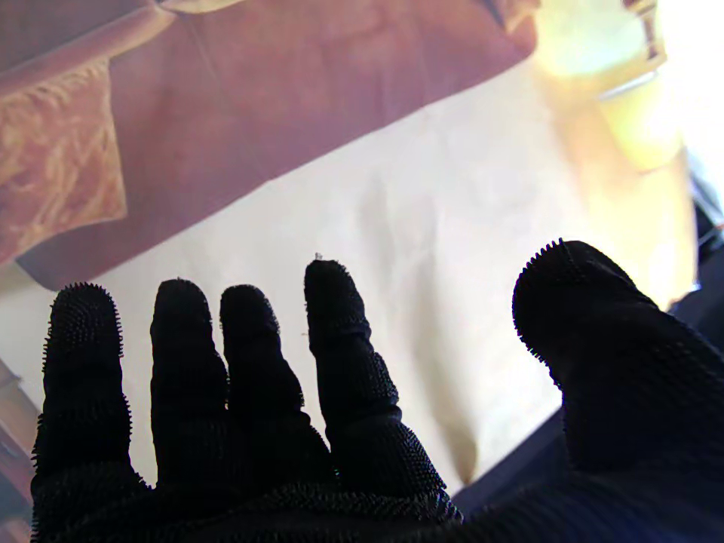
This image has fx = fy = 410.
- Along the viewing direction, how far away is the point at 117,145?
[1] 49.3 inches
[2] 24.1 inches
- 2
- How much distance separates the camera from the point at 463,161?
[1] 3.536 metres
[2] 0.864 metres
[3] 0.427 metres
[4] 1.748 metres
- 2
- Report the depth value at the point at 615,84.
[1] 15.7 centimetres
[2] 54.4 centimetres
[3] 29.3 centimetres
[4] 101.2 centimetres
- 4
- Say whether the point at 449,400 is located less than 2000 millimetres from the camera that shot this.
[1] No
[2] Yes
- 2
